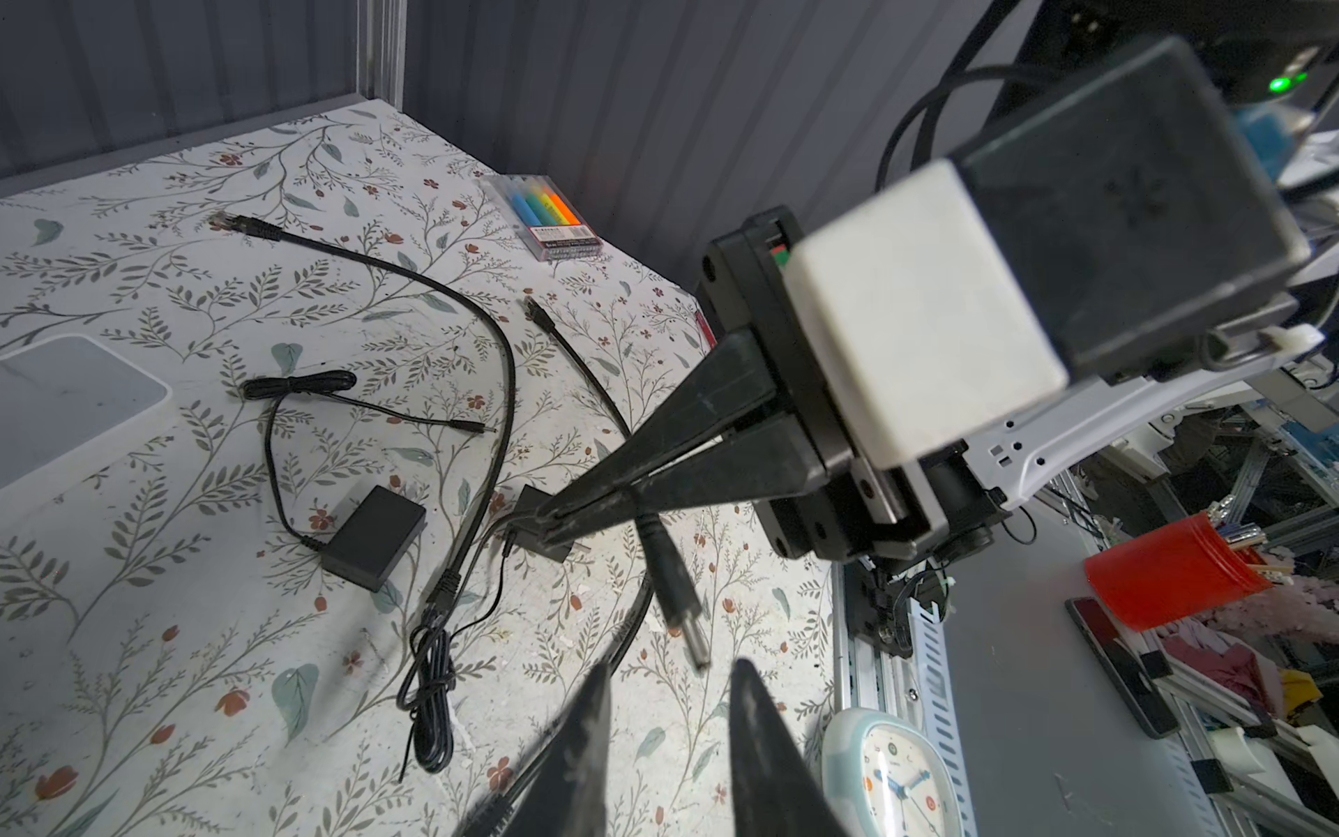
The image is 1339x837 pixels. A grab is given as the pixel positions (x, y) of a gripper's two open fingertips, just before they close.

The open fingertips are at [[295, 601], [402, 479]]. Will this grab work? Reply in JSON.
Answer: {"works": true}

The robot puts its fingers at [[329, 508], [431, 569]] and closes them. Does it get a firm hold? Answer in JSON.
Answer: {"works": true}

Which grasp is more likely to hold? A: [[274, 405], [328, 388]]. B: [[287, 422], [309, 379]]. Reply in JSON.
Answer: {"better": "B", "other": "too_narrow"}

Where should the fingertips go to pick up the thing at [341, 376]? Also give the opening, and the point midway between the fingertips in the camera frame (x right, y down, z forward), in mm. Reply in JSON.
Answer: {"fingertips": [[298, 430], [309, 365]], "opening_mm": 57, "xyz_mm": [-259, -14, 333]}

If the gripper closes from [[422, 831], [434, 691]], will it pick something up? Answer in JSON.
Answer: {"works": false, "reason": "finger_hits_object"}

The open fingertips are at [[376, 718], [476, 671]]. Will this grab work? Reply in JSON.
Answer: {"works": true}

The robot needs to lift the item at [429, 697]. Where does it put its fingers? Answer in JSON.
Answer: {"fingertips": [[383, 723], [474, 685]]}

